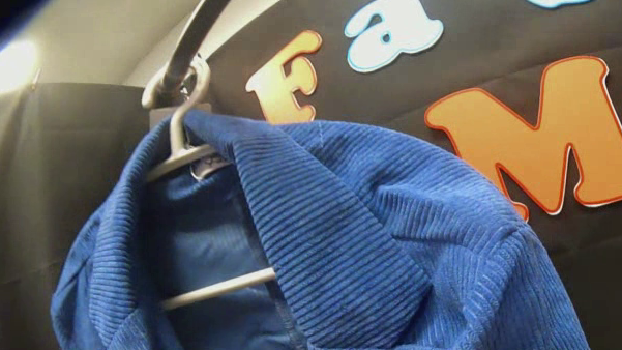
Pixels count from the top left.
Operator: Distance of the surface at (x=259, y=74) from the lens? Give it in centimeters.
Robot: 87.3
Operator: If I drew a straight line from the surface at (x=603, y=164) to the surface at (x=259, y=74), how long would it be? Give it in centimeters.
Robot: 82.9
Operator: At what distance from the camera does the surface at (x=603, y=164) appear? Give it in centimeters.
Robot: 39.9
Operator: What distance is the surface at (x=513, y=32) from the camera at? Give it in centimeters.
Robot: 51.1
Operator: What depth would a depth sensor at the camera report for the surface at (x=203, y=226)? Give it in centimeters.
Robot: 20.6
